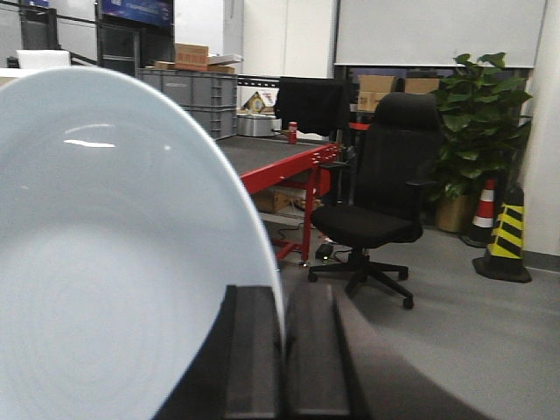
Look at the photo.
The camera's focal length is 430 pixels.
Guess how far the point at (502, 47) is from the lens. 320.3 cm
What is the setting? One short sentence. It is an indoor workspace with a grey floor.
i need the depth for the white plate near (105, 254) 16.3 cm
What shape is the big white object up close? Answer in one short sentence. It has a rounded, curved edge.
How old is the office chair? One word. Unknown
Now find how far the point at (52, 87) is from the white plate near (105, 254). 6.4 cm
